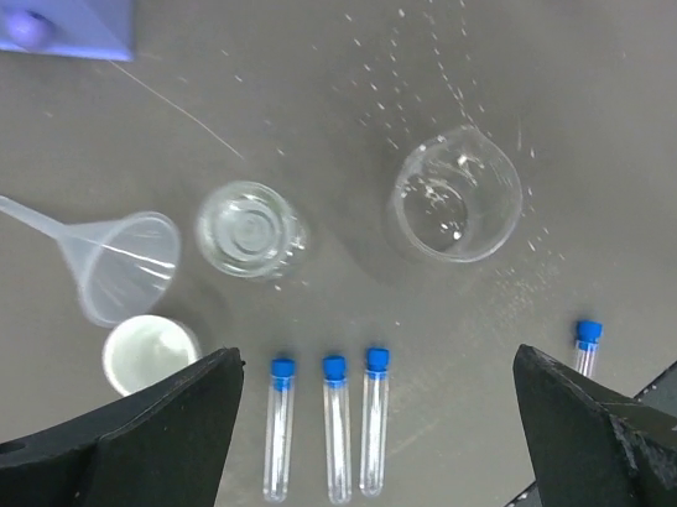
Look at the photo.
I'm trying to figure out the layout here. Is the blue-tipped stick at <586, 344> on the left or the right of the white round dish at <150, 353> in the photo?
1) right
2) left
1) right
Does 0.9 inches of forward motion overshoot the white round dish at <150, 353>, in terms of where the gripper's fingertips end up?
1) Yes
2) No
2) No
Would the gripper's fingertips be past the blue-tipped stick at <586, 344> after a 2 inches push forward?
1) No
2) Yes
1) No
